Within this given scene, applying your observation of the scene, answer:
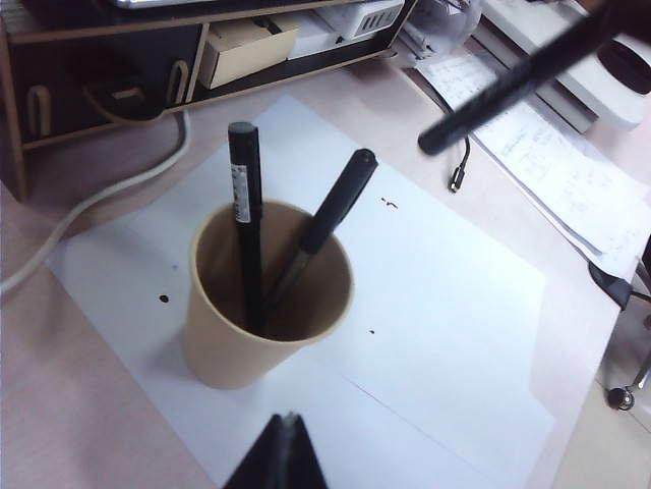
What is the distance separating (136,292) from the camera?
10.55 inches

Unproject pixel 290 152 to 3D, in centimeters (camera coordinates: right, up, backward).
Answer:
(-3.7, 7.8, -38.7)

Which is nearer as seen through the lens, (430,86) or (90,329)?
(90,329)

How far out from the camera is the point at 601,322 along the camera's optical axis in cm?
43.6

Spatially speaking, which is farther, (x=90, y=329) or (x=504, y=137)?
(x=504, y=137)

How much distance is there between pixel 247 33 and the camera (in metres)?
0.321

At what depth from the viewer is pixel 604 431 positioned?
1357 mm

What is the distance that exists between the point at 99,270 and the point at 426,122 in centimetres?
36.4

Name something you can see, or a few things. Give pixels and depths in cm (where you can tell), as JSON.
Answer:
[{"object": "cup", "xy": [267, 307], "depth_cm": 24.7}, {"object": "marker", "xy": [514, 83]}]

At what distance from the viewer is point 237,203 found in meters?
0.206

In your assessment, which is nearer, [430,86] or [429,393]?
[429,393]

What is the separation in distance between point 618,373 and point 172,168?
1.662 metres

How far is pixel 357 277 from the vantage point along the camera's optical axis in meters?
0.343

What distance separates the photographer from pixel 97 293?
25.8cm

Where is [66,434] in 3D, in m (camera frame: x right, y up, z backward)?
(-0.126, -0.088, -0.217)

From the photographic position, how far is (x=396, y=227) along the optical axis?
0.391m

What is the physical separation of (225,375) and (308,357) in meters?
0.070

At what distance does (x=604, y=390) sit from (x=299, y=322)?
60.38 inches
